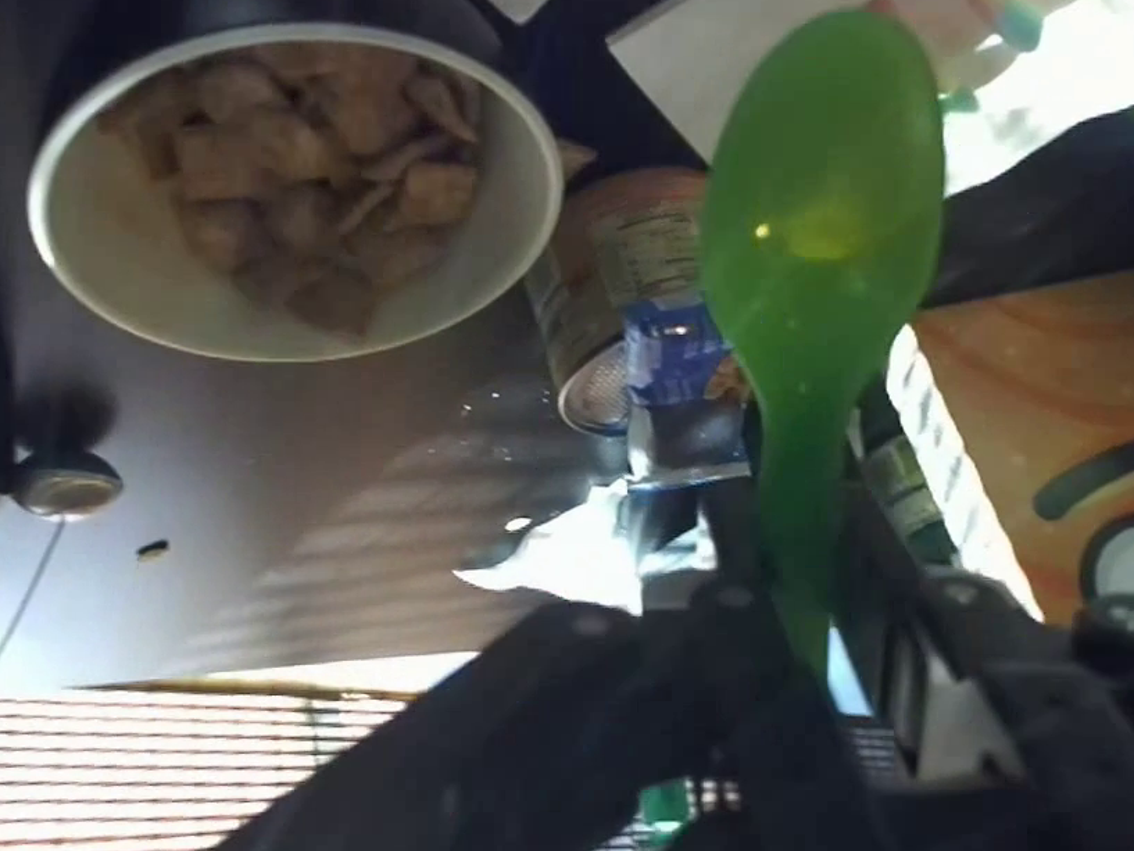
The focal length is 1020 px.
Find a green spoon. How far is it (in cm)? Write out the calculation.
Location: (823, 199)
Opposite edges: (763, 536), (862, 12)
Apparent span = √((862 − 763)² + (536 − 12)²) = 533 px
Real span ≈ 7.4 cm
Distance = focal length × real span ÷ apparent span = 1020 × 7.4 ÷ 533 = 14.2 cm
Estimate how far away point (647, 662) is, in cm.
12.0
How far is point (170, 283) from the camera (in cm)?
25.2
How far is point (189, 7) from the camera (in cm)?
18.2
